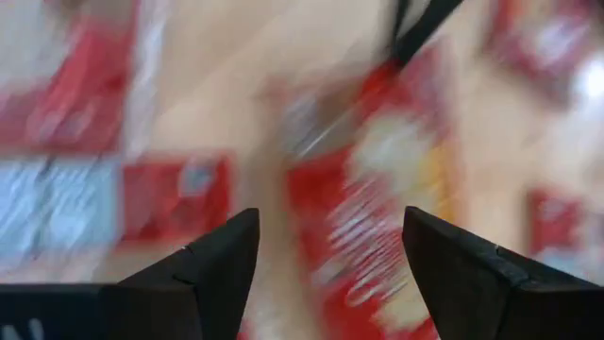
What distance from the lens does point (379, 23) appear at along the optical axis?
0.216 m

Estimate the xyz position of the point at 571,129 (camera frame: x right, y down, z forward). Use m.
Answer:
(0.243, -0.039, 0.275)

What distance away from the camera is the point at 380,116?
0.659 ft

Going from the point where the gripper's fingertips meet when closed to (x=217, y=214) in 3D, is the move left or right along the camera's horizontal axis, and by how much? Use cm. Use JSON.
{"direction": "left", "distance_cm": 5.1}

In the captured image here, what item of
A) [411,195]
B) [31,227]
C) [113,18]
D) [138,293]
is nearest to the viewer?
[138,293]

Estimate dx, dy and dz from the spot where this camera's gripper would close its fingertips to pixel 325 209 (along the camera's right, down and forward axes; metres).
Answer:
(0.002, 0.001, 0.065)

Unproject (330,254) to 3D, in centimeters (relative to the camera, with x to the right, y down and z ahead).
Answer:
(1.5, 4.5, 17.0)

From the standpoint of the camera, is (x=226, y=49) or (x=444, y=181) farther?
(x=444, y=181)

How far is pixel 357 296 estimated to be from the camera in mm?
171

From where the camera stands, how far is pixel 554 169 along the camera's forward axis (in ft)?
0.841

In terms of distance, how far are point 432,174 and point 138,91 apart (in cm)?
18.3

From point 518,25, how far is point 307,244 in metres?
0.259

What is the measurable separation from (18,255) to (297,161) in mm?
125

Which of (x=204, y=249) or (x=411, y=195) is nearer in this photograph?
(x=204, y=249)

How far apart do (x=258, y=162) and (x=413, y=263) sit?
0.317ft

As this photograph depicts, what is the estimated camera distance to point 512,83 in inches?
10.12

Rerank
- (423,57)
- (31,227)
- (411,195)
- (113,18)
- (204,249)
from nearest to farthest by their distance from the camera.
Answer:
(204,249)
(31,227)
(113,18)
(411,195)
(423,57)

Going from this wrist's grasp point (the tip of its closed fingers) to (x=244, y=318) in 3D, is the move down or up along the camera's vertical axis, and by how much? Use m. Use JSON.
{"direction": "down", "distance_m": 0.050}

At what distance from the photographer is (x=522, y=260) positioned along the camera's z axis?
0.067 meters

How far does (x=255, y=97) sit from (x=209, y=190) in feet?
0.197

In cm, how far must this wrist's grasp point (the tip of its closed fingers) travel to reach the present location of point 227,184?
6.4

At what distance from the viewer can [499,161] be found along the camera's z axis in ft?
0.768

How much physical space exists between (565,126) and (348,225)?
24.2 centimetres

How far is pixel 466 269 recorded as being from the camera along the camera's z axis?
7.1 centimetres

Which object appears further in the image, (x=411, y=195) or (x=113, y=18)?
(x=411, y=195)

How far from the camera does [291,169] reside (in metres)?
0.171

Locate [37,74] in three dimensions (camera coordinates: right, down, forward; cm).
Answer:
(-11.1, -4.1, 12.6)
